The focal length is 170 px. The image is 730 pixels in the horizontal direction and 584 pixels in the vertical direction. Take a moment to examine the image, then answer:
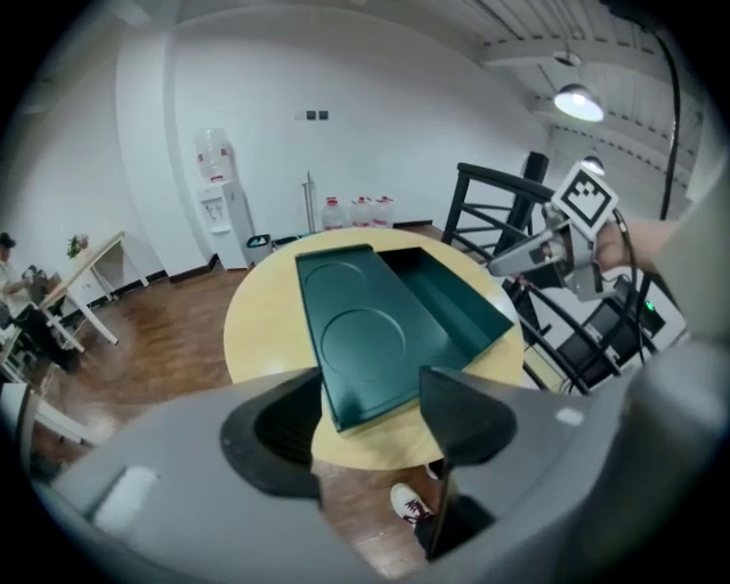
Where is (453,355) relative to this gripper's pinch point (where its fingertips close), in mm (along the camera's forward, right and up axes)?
(38, 79, -11)

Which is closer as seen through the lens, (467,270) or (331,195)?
(467,270)

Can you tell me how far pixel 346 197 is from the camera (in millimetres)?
1727

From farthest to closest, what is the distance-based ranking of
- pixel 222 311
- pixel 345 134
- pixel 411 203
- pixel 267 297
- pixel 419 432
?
pixel 411 203, pixel 345 134, pixel 222 311, pixel 267 297, pixel 419 432

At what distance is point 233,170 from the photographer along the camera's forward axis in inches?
43.24

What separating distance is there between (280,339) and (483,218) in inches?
37.69

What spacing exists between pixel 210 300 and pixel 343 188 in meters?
1.657

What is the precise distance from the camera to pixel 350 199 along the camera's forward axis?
1753mm

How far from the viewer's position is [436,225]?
8.130 ft

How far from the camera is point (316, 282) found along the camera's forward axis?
0.709 feet

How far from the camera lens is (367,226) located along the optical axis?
1.863 metres

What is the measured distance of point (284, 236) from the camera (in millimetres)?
1735

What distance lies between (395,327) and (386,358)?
0.036 metres

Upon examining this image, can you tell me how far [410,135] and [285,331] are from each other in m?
2.244

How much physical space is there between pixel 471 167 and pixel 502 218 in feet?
5.854

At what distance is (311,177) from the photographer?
1460 mm

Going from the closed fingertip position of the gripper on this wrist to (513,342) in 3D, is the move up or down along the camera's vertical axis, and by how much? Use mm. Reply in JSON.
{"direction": "down", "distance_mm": 37}

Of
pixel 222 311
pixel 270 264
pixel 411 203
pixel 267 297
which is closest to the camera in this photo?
pixel 267 297

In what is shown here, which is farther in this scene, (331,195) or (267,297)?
(331,195)

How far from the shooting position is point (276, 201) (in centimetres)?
147.4

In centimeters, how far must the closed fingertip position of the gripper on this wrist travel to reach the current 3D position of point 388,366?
3.6

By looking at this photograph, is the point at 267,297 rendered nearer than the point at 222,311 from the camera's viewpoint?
Yes

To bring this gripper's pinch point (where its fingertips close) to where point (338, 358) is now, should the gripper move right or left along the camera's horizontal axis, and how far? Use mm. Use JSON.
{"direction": "left", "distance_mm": 30}

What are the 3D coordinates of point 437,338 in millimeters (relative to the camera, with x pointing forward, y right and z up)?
(163, 75, -50)

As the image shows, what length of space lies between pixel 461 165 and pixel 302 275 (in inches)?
37.88

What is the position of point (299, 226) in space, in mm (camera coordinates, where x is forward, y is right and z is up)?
(1733, -697, 684)

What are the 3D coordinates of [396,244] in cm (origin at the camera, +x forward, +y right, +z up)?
(48.1, 9.5, 12.9)
